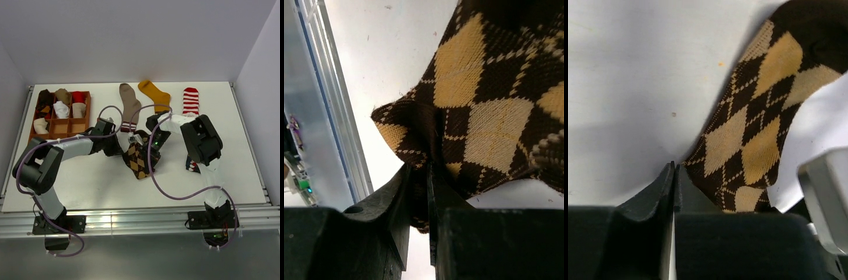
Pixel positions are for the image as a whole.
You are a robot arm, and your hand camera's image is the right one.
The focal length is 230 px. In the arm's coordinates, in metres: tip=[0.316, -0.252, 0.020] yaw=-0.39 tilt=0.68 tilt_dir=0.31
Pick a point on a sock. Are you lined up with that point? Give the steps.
Sock: pixel (755, 134)
Going straight down, the gripper lands at: (668, 161)
Offset right in the image ≈ 0.077 m
Offset up in the image ≈ 0.006 m
Image right, in the arm's axes = (cos(yaw), sin(yaw)) = (cos(-0.39), sin(-0.39)) = (0.925, -0.380)
Image up, in the arm's axes = (-sin(yaw), cos(yaw)) = (0.380, 0.925)
Move = offset right × image right + offset up × image up = 0.077 × (0.925, -0.380) + 0.006 × (0.380, 0.925) = (0.074, -0.024) m
New position = tip + move = (0.316, -0.252) + (0.074, -0.024) = (0.390, -0.276) m
Length of the move = √(0.074² + (-0.024)²) = 0.078 m
Lined up (within 0.02 m)? 0.078 ≥ 0.02, so no
